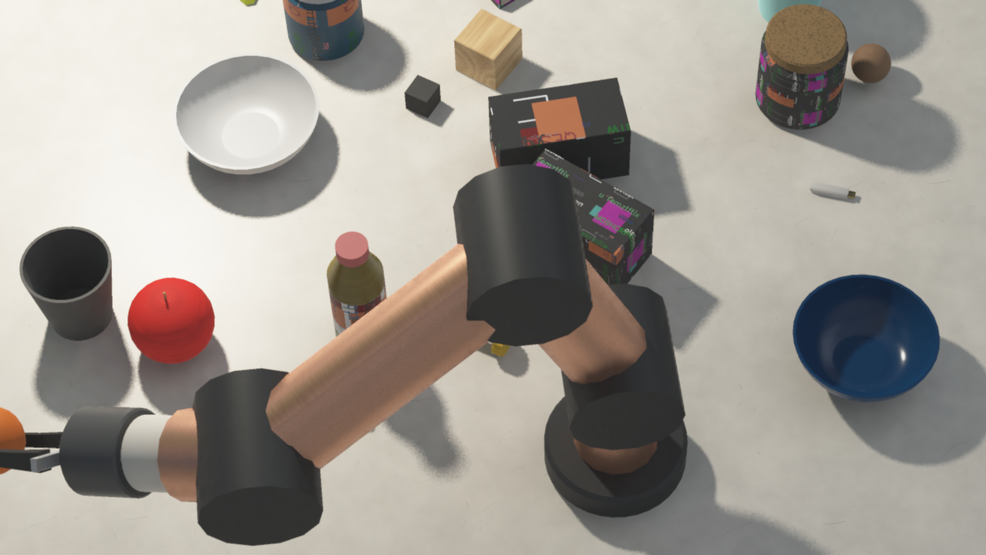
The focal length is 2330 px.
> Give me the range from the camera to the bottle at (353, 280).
2.09 m
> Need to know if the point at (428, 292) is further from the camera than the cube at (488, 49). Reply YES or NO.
NO
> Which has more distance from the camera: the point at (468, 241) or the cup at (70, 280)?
The cup at (70, 280)
